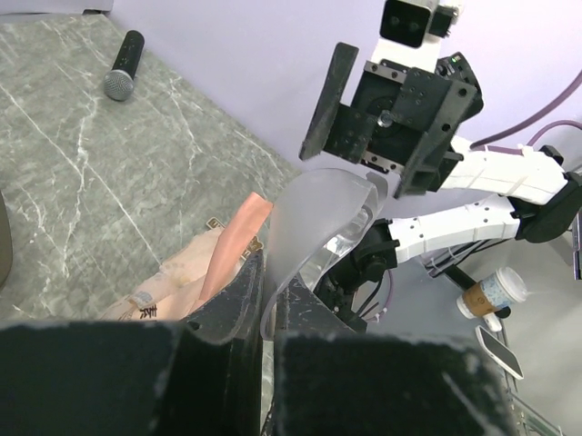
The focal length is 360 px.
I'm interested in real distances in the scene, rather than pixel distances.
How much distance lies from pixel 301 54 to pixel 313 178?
0.683m

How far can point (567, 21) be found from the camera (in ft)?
1.952

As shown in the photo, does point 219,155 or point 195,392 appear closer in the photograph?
point 195,392

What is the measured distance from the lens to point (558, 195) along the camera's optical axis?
49.4 cm

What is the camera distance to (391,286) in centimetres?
77.5

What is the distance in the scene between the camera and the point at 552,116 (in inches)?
26.22

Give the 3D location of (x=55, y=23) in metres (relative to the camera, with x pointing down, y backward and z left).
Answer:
(-0.384, -0.685, 0.457)

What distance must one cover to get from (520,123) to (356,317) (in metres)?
0.493

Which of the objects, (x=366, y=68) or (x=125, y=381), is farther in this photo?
(x=366, y=68)

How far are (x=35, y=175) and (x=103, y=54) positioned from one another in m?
0.368

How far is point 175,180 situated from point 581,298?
41.92 inches

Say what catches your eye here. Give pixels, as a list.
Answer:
- clear scoop (318, 213)

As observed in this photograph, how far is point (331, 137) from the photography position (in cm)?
35.8

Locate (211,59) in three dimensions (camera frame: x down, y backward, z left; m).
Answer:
(-0.373, -0.820, 0.182)

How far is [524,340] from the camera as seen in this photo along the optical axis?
1.015 m

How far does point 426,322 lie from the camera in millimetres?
782

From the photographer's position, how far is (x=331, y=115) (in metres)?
0.325

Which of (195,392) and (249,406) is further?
(249,406)
